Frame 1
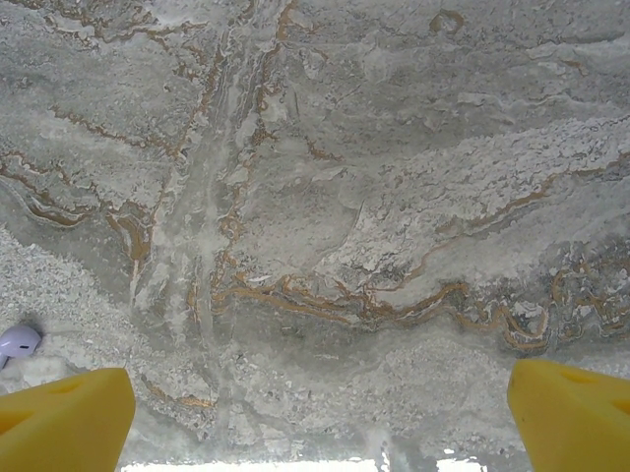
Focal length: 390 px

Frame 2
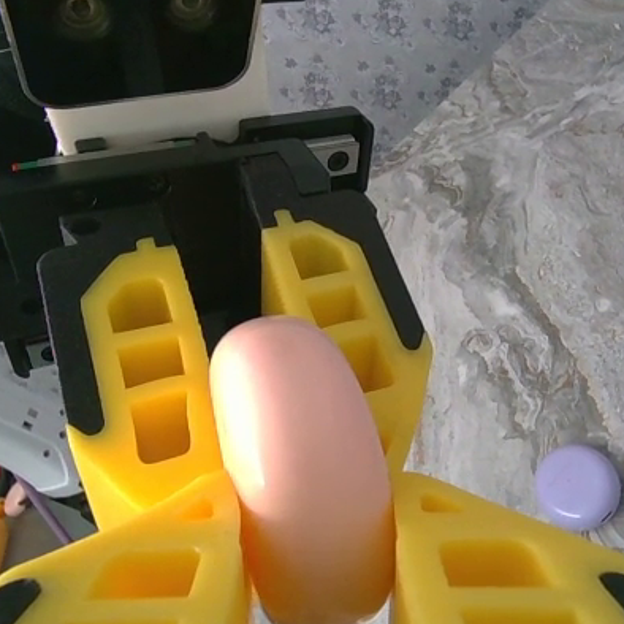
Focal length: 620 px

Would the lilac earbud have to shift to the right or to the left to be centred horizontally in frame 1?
Right

